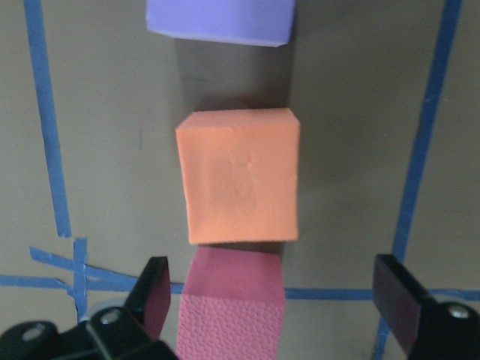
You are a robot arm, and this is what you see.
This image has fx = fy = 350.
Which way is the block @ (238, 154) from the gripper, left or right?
Left

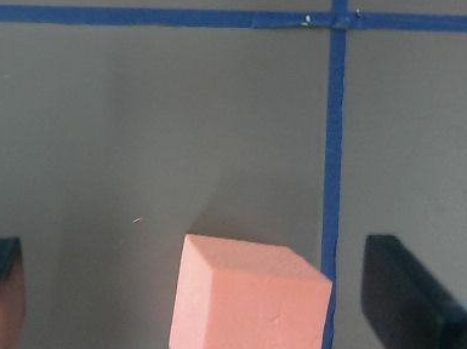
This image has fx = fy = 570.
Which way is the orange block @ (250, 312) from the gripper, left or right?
Right

